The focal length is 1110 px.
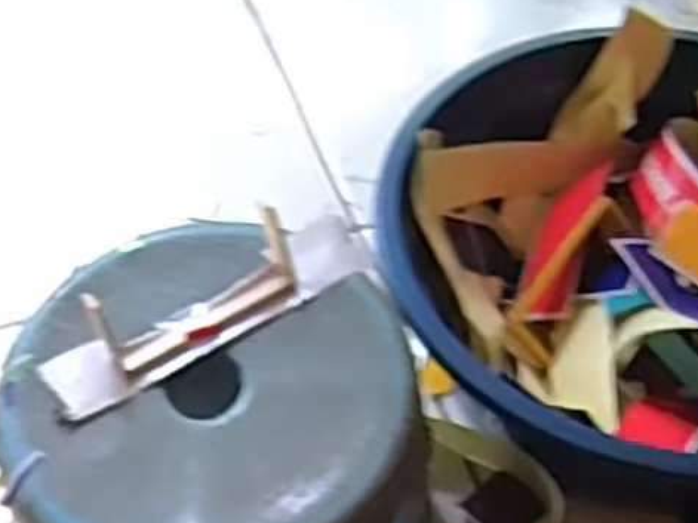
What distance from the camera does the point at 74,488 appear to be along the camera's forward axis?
22.02 inches

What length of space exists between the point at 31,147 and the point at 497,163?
0.43 m

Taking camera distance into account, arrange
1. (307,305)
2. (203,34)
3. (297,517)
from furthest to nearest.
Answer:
1. (203,34)
2. (307,305)
3. (297,517)

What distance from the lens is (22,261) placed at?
97.5 cm

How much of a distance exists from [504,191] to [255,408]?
0.29 metres

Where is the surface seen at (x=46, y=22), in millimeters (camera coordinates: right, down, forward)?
(-286, -226, 1036)

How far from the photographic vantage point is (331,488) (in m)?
0.56

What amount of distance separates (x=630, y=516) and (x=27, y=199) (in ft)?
1.87

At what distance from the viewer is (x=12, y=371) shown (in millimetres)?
600

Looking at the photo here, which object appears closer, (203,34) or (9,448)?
(9,448)

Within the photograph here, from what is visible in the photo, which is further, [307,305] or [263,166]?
[263,166]

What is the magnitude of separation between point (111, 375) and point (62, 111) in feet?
1.48

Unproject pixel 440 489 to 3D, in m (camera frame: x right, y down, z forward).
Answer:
(0.059, 0.149, 0.733)

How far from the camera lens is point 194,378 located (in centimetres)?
60.0

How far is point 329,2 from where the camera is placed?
1063mm

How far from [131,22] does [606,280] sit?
0.52 meters

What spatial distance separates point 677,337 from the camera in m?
0.70

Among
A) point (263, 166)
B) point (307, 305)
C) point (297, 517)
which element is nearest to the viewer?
point (297, 517)

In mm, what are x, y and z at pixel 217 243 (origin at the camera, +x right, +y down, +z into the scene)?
(-78, -11, 656)

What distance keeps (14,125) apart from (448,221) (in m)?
0.44

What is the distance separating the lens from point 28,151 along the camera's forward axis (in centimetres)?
97.1

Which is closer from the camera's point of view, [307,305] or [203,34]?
[307,305]

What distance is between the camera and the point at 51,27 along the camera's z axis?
40.70 inches
